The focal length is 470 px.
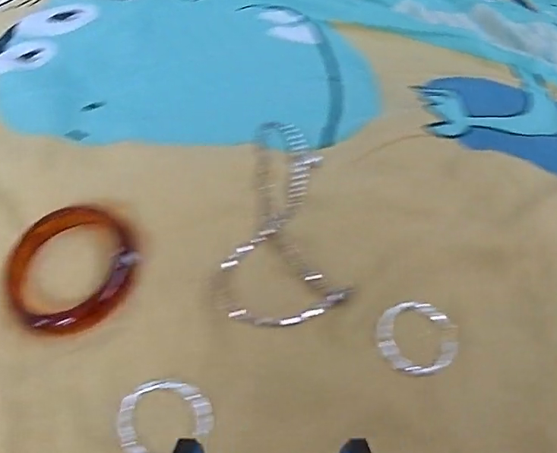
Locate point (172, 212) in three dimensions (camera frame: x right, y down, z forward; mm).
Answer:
(-58, -9, 253)

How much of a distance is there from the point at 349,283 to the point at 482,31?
45.1cm

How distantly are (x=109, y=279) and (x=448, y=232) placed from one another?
193mm

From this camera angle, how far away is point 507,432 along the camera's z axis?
0.630 ft

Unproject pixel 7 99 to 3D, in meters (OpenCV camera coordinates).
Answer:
(-0.212, -0.112, 0.320)

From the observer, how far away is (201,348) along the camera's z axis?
206 mm

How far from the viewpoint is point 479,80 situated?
405mm

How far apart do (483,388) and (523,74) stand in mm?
375

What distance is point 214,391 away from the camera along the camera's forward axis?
19.4cm

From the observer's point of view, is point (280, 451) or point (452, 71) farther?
point (452, 71)

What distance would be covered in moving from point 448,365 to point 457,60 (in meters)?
0.33

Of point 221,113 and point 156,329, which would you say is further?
point 221,113

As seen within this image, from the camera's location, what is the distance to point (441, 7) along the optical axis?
54.5cm

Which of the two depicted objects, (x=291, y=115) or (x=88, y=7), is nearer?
(x=291, y=115)

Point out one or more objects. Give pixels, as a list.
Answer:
- amber bangle [74,270]
- silver hoop [166,422]
- silver chain [280,244]

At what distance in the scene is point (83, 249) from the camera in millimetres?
234

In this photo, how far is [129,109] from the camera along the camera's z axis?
1.036 ft

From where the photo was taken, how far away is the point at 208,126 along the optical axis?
30.7cm
